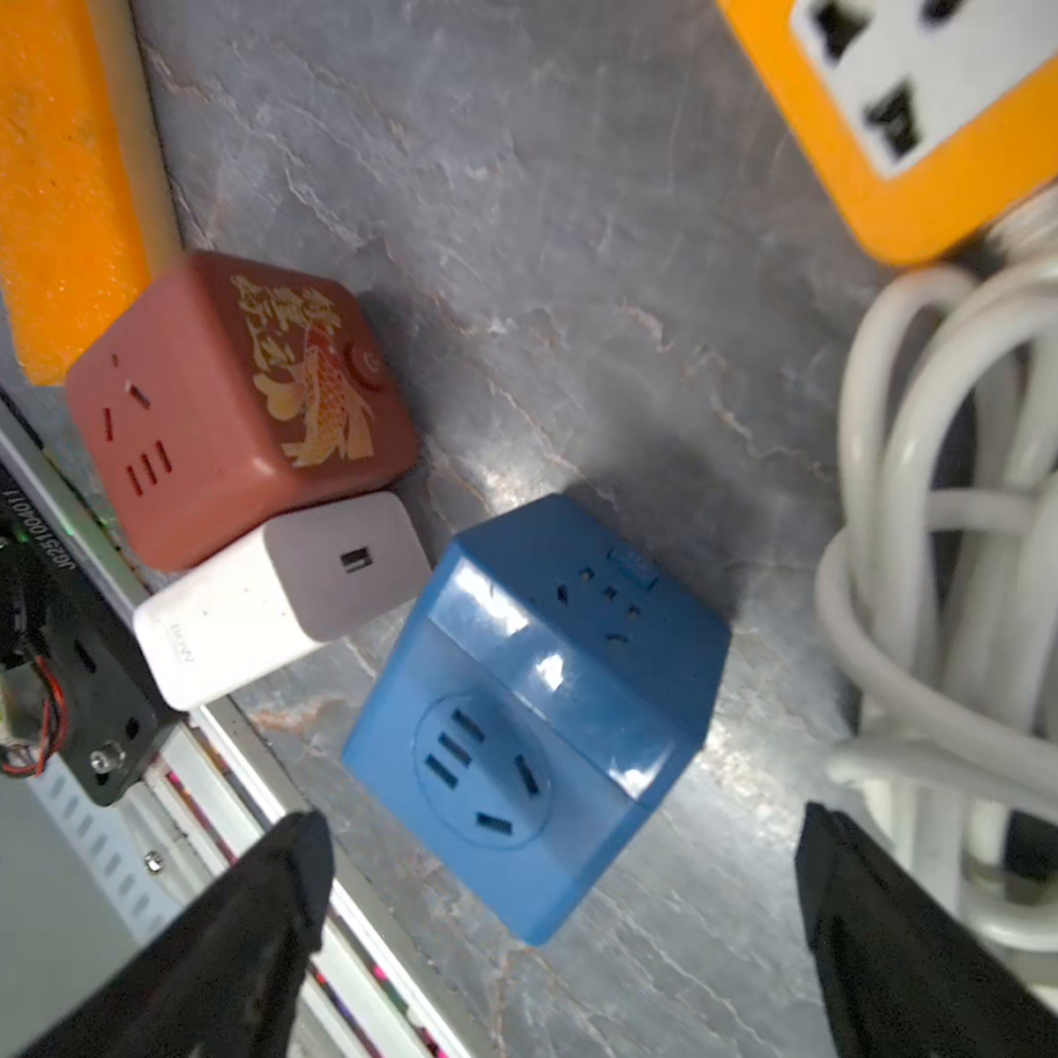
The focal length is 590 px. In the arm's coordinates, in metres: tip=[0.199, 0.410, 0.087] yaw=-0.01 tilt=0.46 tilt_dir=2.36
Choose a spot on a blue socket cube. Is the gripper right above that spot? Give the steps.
Blue socket cube: pixel (526, 736)
Going straight down, the gripper lands at: (584, 802)
Offset right in the image ≈ -0.011 m
Offset up in the image ≈ 0.010 m
Image right, in the arm's axes = (cos(yaw), sin(yaw)) = (cos(-0.01), sin(-0.01)) = (1.000, -0.010)
Image up, in the arm's axes = (-sin(yaw), cos(yaw)) = (0.010, 1.000)
Move = offset right × image right + offset up × image up = -0.011 × (1.000, -0.010) + 0.010 × (0.010, 1.000) = (-0.011, 0.010) m
Goal = tip + move = (0.199, 0.410) + (-0.011, 0.010) = (0.188, 0.420) m
Length of the move = √((-0.011)² + 0.010²) = 0.015 m
Lined up (within 0.02 m)? 0.015 < 0.02, so yes
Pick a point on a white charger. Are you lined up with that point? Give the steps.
White charger: pixel (332, 563)
Going straight down, the gripper lands at: (584, 802)
Offset right in the image ≈ -0.074 m
Offset up in the image ≈ 0.030 m
Image right, in the arm's axes = (cos(yaw), sin(yaw)) = (cos(-0.01), sin(-0.01)) = (1.000, -0.010)
Image up, in the arm's axes = (-sin(yaw), cos(yaw)) = (0.010, 1.000)
Move = offset right × image right + offset up × image up = -0.074 × (1.000, -0.010) + 0.030 × (0.010, 1.000) = (-0.074, 0.031) m
Goal = tip + move = (0.199, 0.410) + (-0.074, 0.031) = (0.125, 0.441) m
Length of the move = √((-0.074)² + 0.031²) = 0.080 m
Lined up (within 0.02 m)? 0.080 ≥ 0.02, so no
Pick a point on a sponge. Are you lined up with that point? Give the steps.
Sponge: pixel (38, 60)
Going straight down, the gripper lands at: (584, 802)
Offset right in the image ≈ -0.191 m
Offset up in the image ≈ 0.167 m
Image right, in the arm's axes = (cos(yaw), sin(yaw)) = (cos(-0.01), sin(-0.01)) = (1.000, -0.010)
Image up, in the arm's axes = (-sin(yaw), cos(yaw)) = (0.010, 1.000)
Move = offset right × image right + offset up × image up = -0.191 × (1.000, -0.010) + 0.167 × (0.010, 1.000) = (-0.189, 0.169) m
Goal = tip + move = (0.199, 0.410) + (-0.189, 0.169) = (0.010, 0.579) m
Length of the move = √((-0.189)² + 0.169²) = 0.254 m
Lined up (within 0.02 m)? 0.254 ≥ 0.02, so no
